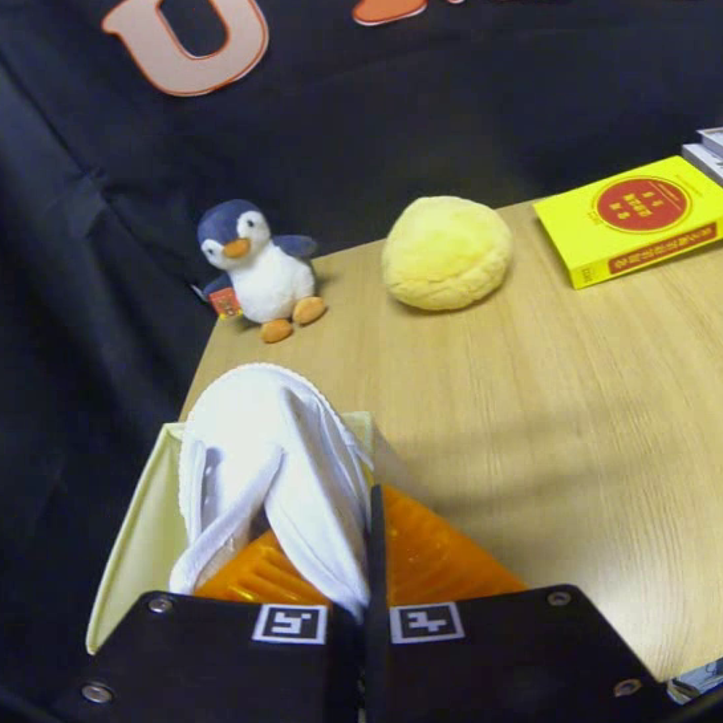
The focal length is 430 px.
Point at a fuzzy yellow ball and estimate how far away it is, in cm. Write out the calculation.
Position in the image: (445, 252)
Opposite edges: (381, 254), (512, 254)
Span in the image = 512 - 381 = 131 px
Actual span ≈ 15.7 cm
Depth = focal length * actual span / span in the image = 430 * 15.7 / 131 = 51.5 cm
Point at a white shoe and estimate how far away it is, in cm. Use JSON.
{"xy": [272, 468], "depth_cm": 12.0}
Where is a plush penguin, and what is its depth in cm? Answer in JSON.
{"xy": [262, 268], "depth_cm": 57.5}
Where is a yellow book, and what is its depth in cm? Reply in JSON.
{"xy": [638, 218], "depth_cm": 45.2}
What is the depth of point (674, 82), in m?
0.479
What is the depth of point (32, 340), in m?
0.683
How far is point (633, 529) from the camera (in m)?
0.263
